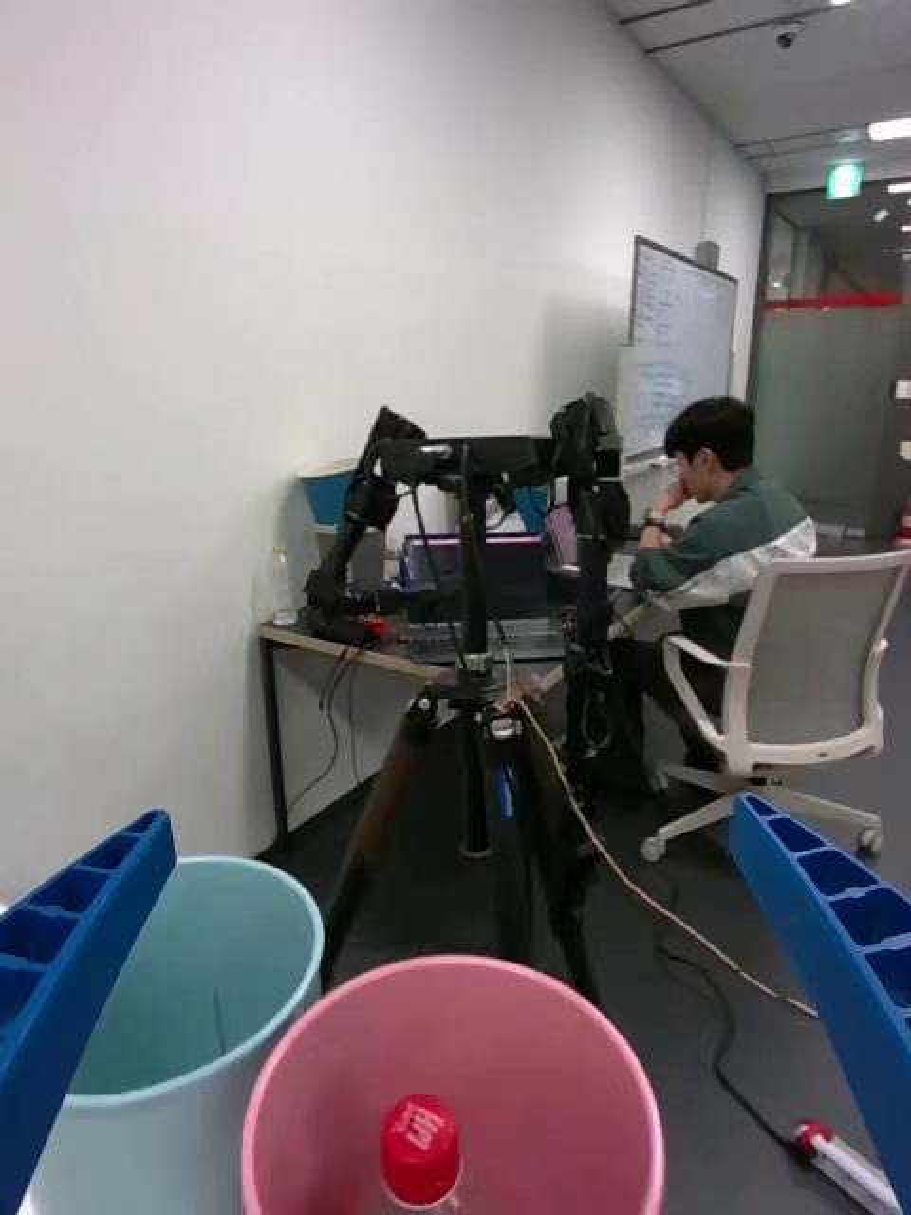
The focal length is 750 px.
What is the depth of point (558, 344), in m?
3.171
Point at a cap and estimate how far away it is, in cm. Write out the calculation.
Position in the image: (420, 1149)
Edges: (380, 1155), (460, 1155)
Apparent size = 460 - 380 = 80 px
Physical size ≈ 3.3 cm
Depth = focal length · physical size / apparent size = 750 · 3.3 / 80 = 30.9 cm
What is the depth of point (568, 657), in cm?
80.5
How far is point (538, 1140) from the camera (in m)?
0.365
